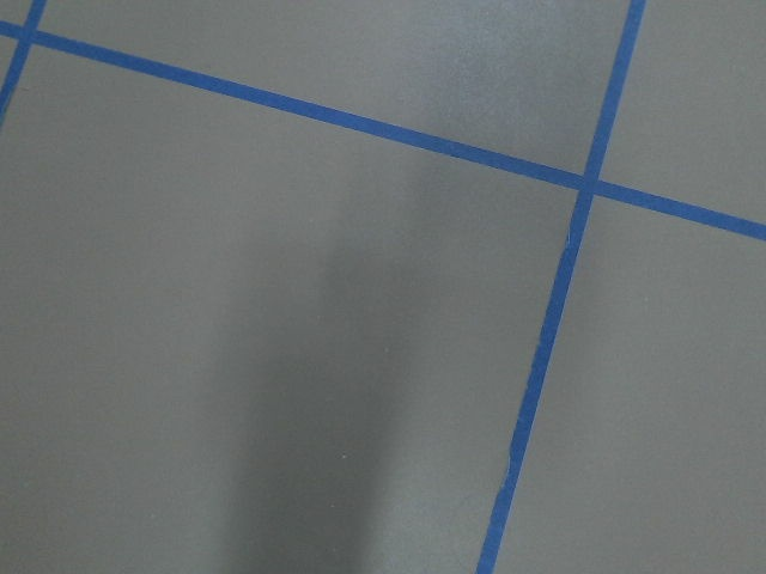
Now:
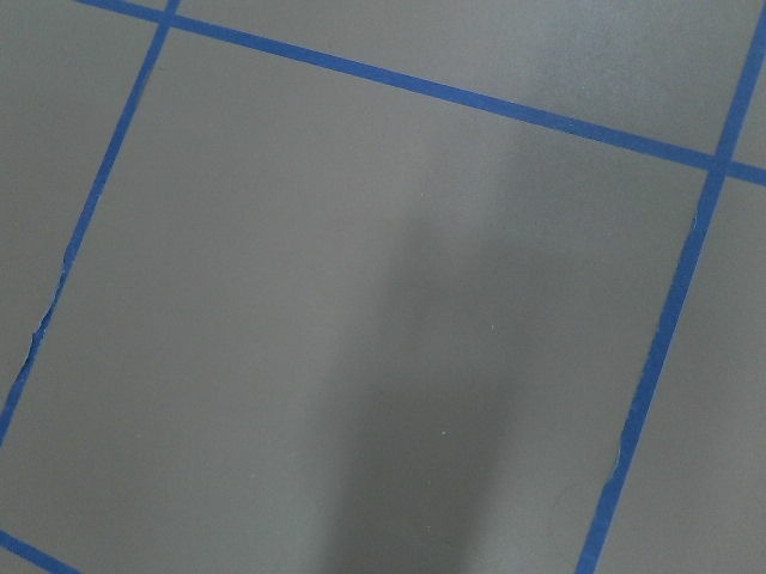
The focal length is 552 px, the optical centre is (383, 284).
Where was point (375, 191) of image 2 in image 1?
[262, 217]
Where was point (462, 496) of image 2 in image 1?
[363, 518]
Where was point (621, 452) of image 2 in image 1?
[510, 462]
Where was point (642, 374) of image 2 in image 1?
[526, 386]
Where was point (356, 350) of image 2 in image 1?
[250, 381]
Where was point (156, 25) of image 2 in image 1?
[16, 42]
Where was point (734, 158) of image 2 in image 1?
[600, 177]
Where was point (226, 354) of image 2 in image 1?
[113, 393]
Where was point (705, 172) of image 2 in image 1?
[576, 192]
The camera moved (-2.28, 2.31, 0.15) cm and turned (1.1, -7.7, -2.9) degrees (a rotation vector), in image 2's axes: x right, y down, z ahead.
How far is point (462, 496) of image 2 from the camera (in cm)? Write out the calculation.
Same point in image 1: (363, 518)
Lens distortion: small
With the camera's turn undone = (363, 518) rotated by (-1.1, 7.7, 2.9) degrees = (425, 532)
Disparity in x = 425 - 462 = -37 px
Pixels from centre = 425 - 383 = 42 px
Depth = (focal length × move right - pixels from centre × move ahead) / disparity = (552 × (-2.28) - 42 × 0.15) / (-37) = (-1258.56 - 6.3) / (-37) = -1264.86 / (-37) = 34.2 cm
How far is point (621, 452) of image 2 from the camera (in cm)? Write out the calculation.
Same point in image 1: (510, 462)
Lens distortion: small
With the camera's turn undone = (510, 462) rotated by (-1.1, 7.7, 2.9) degrees = (582, 490)
Disparity in x = 582 - 621 = -39 px
Pixels from centre = 582 - 383 = 199 px
Depth = (focal length × move right - pixels from centre × move ahead) / disparity = (552 × (-2.28) - 199 × 0.15) / (-39) = (-1258.56 - 29.85) / (-39) = -1288.41 / (-39) = 33.0 cm
